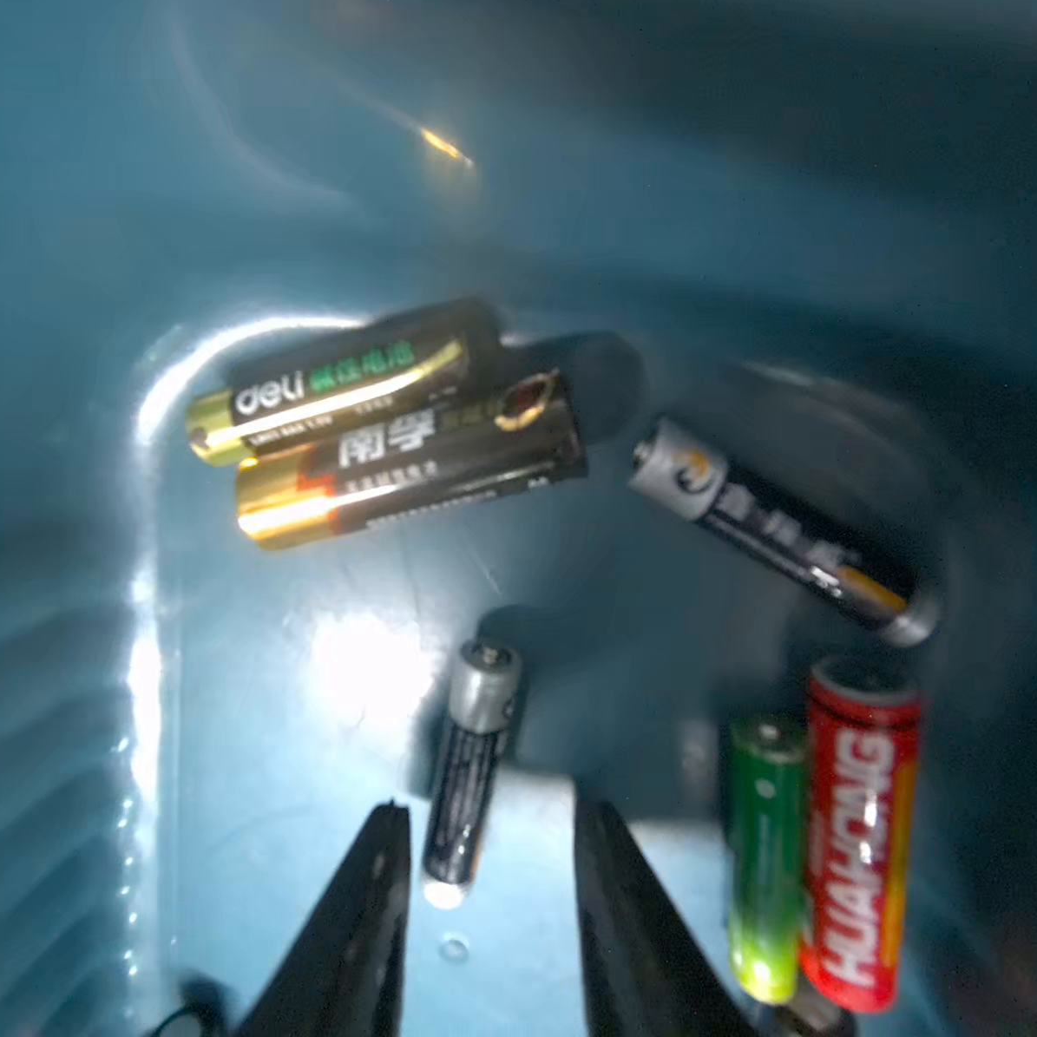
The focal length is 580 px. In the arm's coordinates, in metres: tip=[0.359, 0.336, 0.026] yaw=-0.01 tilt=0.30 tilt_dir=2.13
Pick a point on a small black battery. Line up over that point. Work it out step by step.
Small black battery: pixel (472, 762)
Spot straight below the gripper: (496, 822)
Error right in the picture ≈ -0.003 m
Error up in the picture ≈ 0.011 m
Picture right, in the arm's axes = (cos(yaw), sin(yaw)) = (cos(-0.01), sin(-0.01)) = (1.000, -0.010)
Picture up, in the arm's axes = (-sin(yaw), cos(yaw)) = (0.010, 1.000)
Move = error right * picture right + error up * picture up = -0.003 * (1.000, -0.010) + 0.011 * (0.010, 1.000) = (-0.003, 0.011) m
New position = tip + move = (0.359, 0.336) + (-0.003, 0.011) = (0.356, 0.347) m
Distance to move = sqrt((-0.003)^2 + 0.011^2) = 0.011 m
Already lined up (within 0.02 m)? 0.011 < 0.02, so yes
